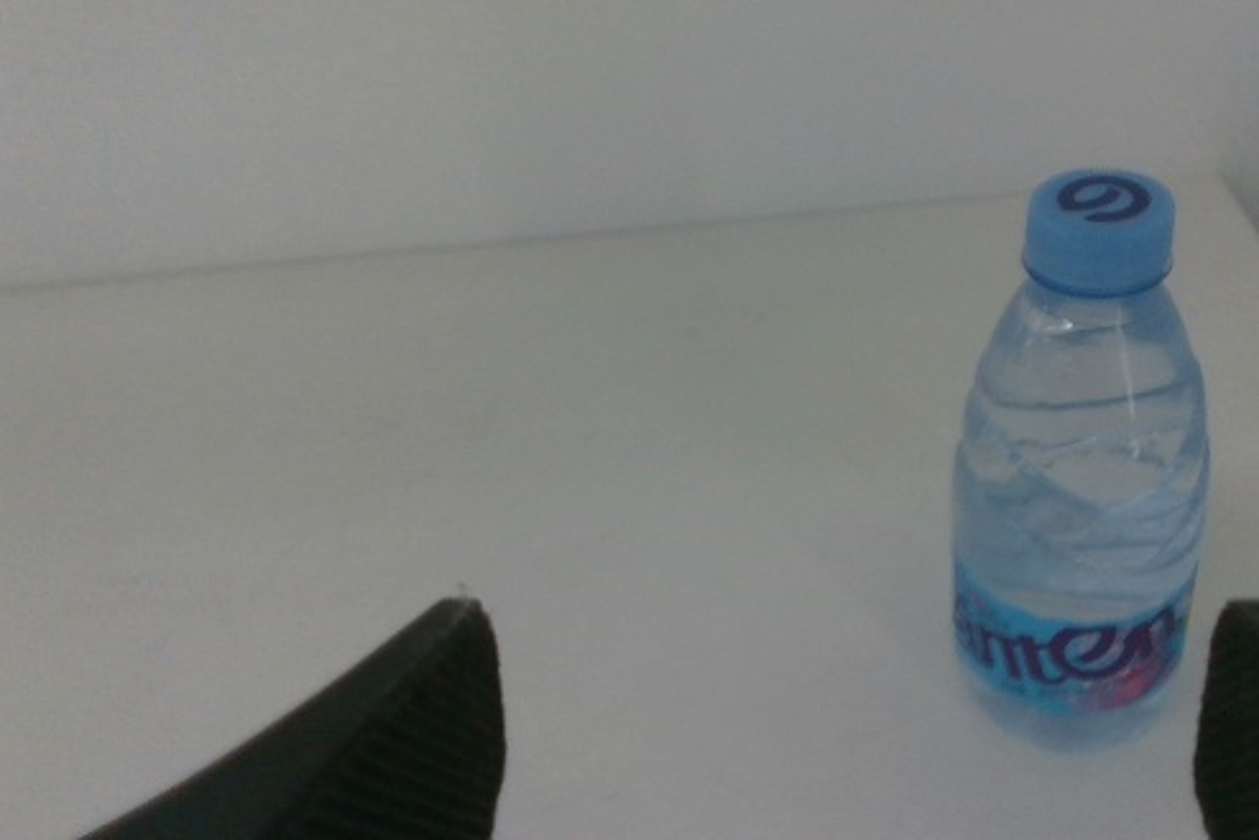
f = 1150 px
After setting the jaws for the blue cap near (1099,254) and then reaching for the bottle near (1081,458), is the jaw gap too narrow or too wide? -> Too narrow.
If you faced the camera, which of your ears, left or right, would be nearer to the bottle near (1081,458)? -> Left.
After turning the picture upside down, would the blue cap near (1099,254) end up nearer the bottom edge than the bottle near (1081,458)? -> Yes.
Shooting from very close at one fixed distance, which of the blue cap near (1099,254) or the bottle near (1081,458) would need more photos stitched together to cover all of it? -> The bottle.
